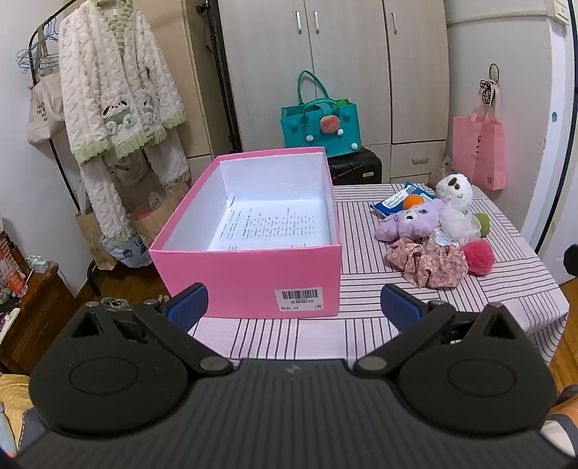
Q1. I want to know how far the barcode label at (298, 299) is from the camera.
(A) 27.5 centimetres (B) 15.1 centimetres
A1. A

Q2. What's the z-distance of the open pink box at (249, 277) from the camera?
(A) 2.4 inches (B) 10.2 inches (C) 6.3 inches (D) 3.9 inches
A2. B

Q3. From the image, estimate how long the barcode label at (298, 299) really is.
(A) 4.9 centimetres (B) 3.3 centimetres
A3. A

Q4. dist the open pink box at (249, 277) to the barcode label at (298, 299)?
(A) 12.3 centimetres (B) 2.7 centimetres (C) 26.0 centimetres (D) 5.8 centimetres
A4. D

